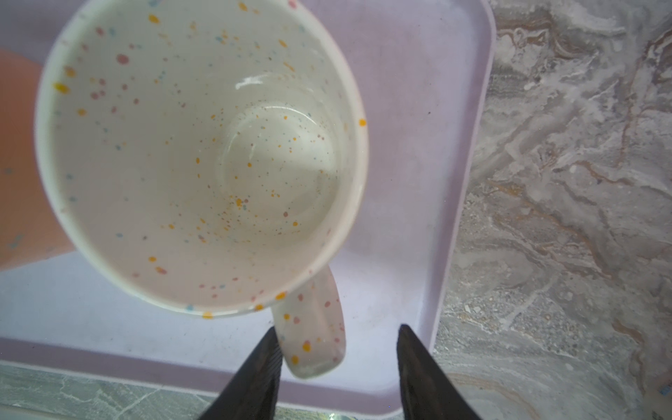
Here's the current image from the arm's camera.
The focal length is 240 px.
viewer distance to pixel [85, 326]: 16.3 cm.
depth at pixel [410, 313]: 16.8 cm.
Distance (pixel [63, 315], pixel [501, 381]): 31.7 cm.
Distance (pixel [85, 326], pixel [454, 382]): 26.7 cm.
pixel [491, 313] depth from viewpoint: 17.4 cm.
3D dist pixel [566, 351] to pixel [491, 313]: 6.6 cm.
